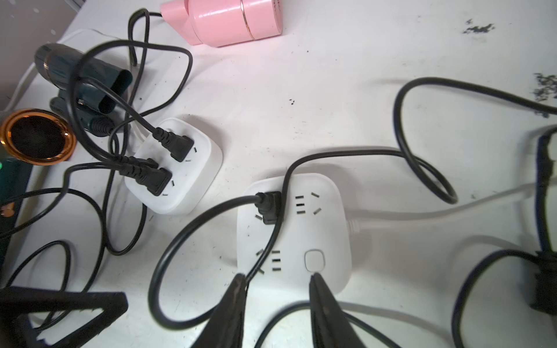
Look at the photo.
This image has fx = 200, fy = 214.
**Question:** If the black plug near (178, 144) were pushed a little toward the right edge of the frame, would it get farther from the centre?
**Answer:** No

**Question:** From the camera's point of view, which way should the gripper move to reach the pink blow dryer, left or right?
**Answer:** Left

